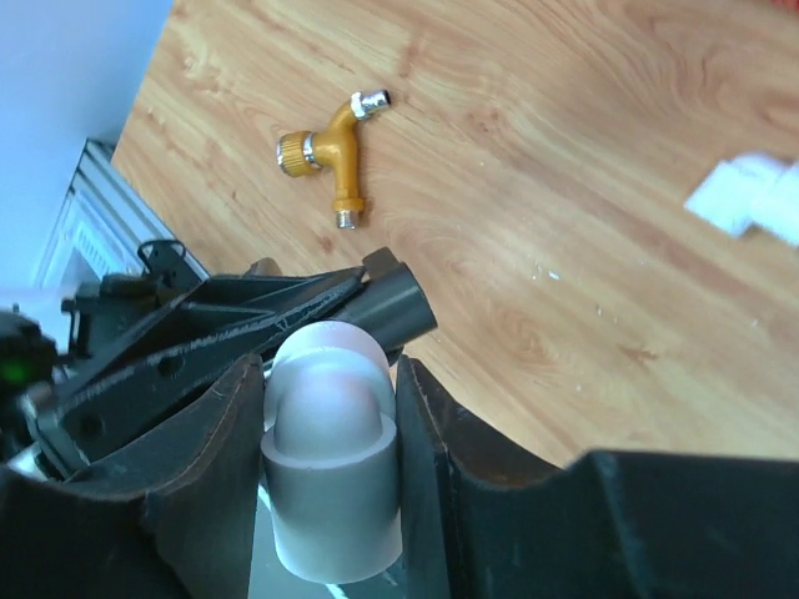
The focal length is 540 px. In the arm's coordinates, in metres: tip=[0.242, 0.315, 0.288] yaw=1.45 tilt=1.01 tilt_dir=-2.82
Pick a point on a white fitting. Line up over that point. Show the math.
White fitting: at (767, 194)
Going straight down, the gripper lands at: (550, 318)
Gap right in the picture ≈ 0.117 m
Gap up in the picture ≈ 0.070 m
Picture right, in the arm's axes = (cos(yaw), sin(yaw)) = (cos(1.45), sin(1.45)) = (0.121, 0.993)
Picture up, in the arm's axes = (-sin(yaw), cos(yaw)) = (-0.993, 0.121)
Move = gap right × picture right + gap up × picture up = 0.117 × (0.121, 0.993) + 0.070 × (-0.993, 0.121) = (-0.055, 0.125) m
Goal = tip + move = (0.242, 0.315) + (-0.055, 0.125) = (0.187, 0.440) m
Length of the move = √((-0.055)² + 0.125²) = 0.137 m
Lined up before the move (within 0.02 m)? 0.137 ≥ 0.02, so no
